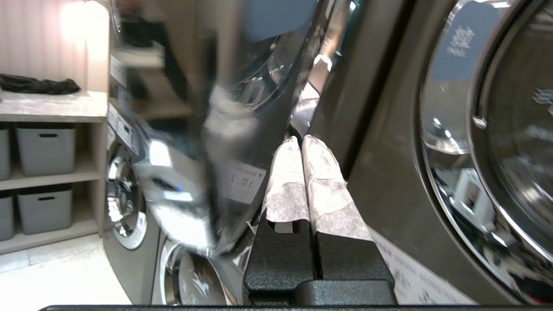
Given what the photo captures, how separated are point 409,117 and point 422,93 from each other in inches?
1.63

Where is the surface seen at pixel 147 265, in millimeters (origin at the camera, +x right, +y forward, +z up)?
(-616, 1318, -519)

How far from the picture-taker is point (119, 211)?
4.834 ft

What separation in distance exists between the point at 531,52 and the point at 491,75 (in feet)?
0.13

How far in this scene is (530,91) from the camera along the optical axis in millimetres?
313

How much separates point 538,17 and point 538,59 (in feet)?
0.14

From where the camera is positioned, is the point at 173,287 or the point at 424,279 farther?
the point at 173,287

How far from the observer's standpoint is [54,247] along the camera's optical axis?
1.74 m

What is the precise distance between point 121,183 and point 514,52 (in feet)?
5.11

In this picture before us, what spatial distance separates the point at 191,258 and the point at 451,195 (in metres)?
0.87

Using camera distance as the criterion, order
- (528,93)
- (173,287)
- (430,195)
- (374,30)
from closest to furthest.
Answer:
(528,93)
(430,195)
(374,30)
(173,287)

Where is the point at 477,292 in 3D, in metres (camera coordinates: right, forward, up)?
(0.258, 0.364, -0.178)

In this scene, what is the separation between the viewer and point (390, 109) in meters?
0.44

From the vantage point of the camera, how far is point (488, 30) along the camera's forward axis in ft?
1.08

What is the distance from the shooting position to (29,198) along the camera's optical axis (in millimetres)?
1595

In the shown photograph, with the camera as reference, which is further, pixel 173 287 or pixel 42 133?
pixel 42 133

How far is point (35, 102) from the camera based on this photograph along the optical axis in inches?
59.31

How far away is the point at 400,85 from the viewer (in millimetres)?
429

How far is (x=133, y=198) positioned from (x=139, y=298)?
0.52 metres

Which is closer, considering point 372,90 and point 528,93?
point 528,93

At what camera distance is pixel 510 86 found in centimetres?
32.3

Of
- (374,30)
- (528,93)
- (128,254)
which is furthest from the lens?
(128,254)

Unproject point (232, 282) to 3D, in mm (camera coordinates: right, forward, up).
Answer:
(-132, 807, -363)
